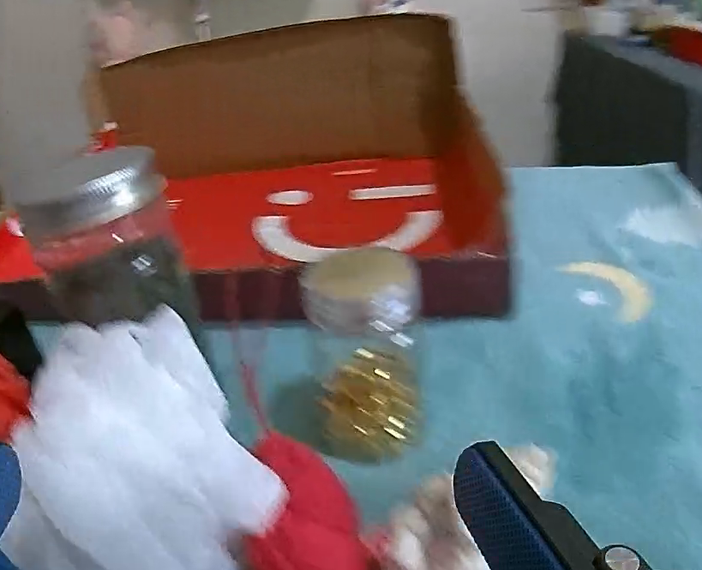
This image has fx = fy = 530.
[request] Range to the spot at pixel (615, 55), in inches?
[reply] about 33.4 inches
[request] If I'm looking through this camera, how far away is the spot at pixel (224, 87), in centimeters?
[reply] about 47.5 centimeters
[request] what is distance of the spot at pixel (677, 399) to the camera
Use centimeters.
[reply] about 21.4 centimeters
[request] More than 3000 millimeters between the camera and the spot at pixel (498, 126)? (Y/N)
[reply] N
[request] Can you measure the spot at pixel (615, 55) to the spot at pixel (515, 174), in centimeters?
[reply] about 62.4 centimeters
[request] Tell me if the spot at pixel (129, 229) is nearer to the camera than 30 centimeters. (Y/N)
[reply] Y
